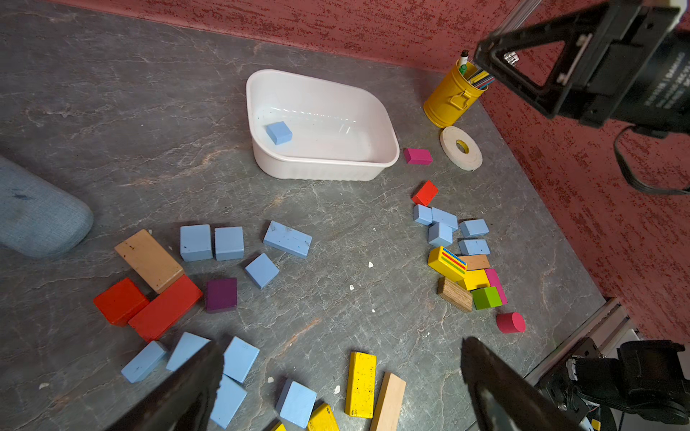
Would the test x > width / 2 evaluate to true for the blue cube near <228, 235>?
no
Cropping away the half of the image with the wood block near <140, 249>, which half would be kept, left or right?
right
